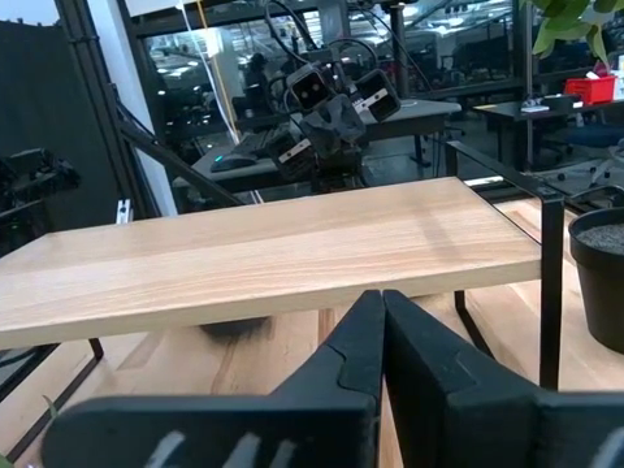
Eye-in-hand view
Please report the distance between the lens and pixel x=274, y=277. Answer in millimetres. around 242 millimetres
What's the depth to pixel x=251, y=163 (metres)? around 1.156 metres
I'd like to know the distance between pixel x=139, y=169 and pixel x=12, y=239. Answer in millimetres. around 279 millimetres
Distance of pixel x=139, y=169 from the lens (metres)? around 0.758 metres
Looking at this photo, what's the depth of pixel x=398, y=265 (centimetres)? around 23.1 centimetres
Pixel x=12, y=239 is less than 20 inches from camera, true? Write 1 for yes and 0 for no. 0
